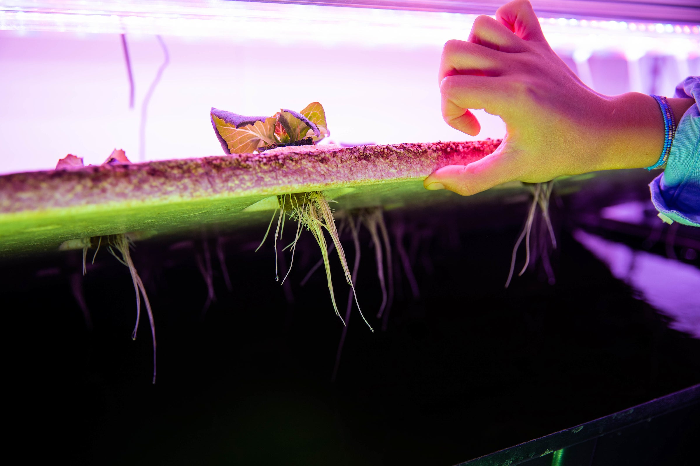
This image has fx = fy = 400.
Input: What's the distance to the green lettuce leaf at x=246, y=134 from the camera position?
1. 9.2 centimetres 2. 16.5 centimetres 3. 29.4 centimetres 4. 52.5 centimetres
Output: 3.
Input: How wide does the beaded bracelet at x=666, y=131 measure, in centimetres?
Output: 0.9 centimetres.
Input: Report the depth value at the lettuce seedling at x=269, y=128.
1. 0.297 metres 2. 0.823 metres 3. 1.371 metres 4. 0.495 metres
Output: 1.
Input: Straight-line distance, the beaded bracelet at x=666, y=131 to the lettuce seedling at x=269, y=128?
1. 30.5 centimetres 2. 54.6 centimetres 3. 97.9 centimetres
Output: 1.
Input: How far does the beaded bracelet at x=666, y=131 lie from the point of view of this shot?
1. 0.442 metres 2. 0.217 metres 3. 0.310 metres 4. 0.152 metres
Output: 3.
